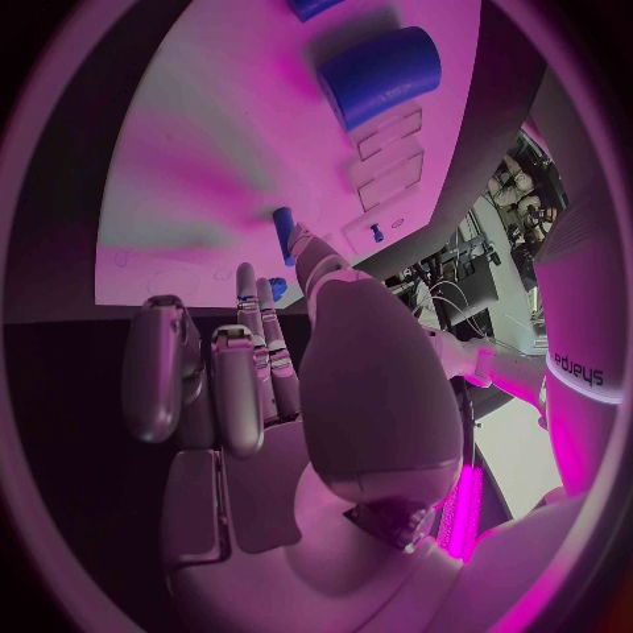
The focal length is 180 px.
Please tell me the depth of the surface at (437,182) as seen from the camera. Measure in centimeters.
18.3

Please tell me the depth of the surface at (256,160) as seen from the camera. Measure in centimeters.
10.0

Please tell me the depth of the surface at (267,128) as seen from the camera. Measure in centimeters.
8.3

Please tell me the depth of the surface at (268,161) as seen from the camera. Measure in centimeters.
10.4

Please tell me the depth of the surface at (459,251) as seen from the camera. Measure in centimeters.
111.5

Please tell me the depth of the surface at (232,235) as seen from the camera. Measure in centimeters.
15.6

